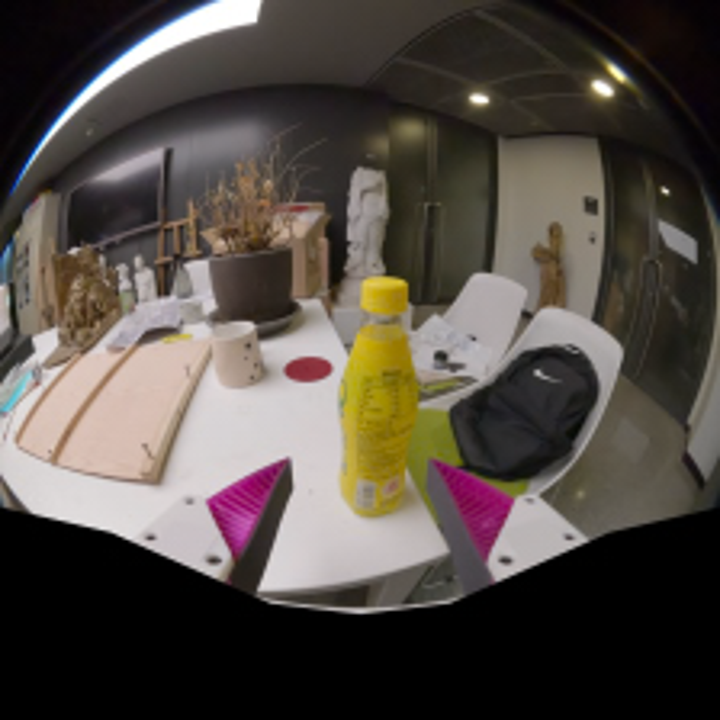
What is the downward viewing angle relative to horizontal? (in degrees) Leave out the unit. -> 27
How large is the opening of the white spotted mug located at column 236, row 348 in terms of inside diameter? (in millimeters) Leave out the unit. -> 80
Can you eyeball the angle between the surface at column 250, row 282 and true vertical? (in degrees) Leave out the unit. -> 4
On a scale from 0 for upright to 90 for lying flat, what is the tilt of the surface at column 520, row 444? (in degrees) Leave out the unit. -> 47
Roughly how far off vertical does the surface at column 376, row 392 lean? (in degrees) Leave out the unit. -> 16
